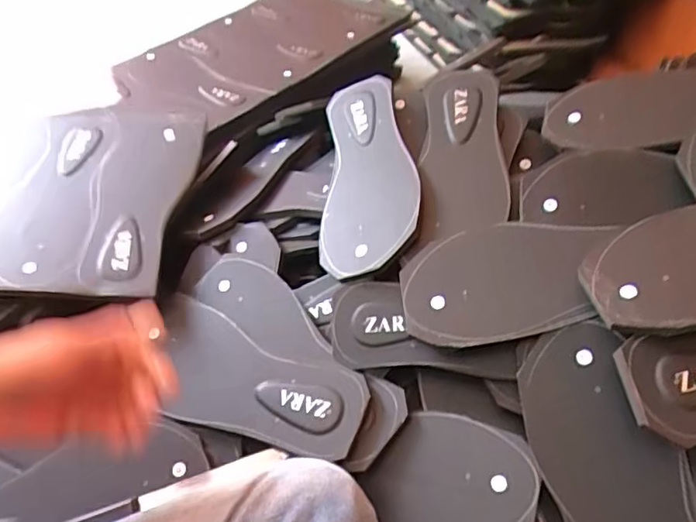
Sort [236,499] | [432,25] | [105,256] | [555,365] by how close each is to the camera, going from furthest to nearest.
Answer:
[432,25]
[105,256]
[555,365]
[236,499]

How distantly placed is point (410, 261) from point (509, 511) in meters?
0.208

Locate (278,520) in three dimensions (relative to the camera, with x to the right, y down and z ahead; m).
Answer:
(-0.046, 0.171, 0.368)

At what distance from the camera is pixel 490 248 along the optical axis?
0.467 m

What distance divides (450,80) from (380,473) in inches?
15.43

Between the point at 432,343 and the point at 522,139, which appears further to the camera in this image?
the point at 522,139

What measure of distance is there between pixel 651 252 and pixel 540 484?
189 mm

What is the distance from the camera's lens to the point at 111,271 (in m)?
0.539

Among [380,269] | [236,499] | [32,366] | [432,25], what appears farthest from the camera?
[432,25]

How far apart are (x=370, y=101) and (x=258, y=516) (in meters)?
0.409

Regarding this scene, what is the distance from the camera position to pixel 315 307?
1.805ft

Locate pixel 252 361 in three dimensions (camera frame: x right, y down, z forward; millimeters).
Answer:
(-91, 95, 531)

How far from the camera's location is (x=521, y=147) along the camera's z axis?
572 millimetres

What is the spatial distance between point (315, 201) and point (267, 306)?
0.130 meters

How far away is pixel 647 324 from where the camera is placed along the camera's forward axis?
0.379 meters

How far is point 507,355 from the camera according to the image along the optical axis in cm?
44.7

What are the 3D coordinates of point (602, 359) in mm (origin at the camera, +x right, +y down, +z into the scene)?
(190, 74, 418)

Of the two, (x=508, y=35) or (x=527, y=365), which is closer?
(x=527, y=365)

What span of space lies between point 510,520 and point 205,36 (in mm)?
776

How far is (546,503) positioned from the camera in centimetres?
41.2

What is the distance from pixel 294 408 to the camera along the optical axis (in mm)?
471

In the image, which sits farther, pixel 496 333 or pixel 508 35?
pixel 508 35

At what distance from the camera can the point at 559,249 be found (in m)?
0.449
